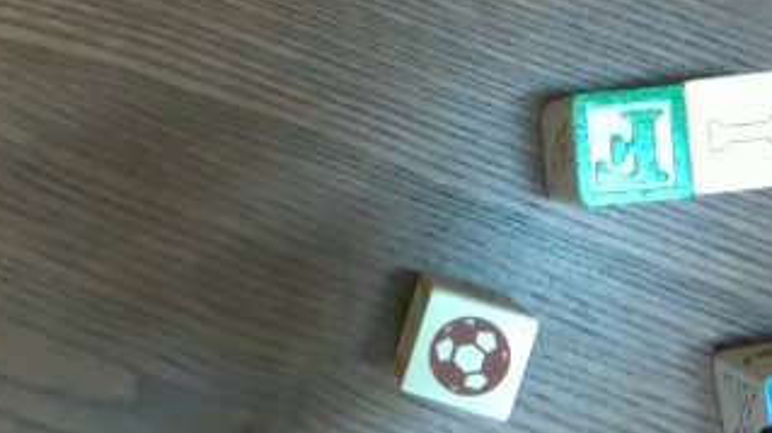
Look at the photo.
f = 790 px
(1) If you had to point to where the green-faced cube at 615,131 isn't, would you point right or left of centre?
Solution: left
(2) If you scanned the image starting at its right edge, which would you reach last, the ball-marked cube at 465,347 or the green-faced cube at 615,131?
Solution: the ball-marked cube
